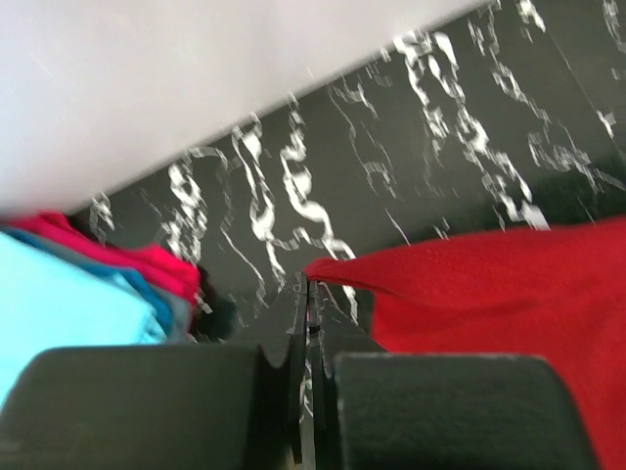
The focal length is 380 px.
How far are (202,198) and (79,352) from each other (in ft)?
1.064

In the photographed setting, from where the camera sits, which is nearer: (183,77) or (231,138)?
(183,77)

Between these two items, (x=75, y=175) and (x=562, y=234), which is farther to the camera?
(x=75, y=175)

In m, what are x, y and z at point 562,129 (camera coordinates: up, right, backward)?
(0.077, 0.175, -0.266)

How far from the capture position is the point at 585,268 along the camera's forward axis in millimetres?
249

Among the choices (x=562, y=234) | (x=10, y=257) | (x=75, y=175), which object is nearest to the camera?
(x=562, y=234)

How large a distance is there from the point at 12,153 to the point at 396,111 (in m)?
0.297

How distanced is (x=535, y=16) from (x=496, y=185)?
13.4 cm

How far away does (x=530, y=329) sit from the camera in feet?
0.838

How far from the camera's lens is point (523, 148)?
27.2 cm

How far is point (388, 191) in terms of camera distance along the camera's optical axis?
11.66 inches

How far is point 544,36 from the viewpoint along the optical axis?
0.280 m

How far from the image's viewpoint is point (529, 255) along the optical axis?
0.847ft

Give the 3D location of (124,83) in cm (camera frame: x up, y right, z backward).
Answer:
(10.7, -13.1, -26.0)

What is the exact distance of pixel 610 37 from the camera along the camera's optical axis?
10.50 inches

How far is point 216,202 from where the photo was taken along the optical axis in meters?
0.341

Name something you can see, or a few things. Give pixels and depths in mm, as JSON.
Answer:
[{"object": "red cloth", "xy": [509, 294], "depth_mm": 257}]

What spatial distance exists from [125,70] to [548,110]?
0.965 feet
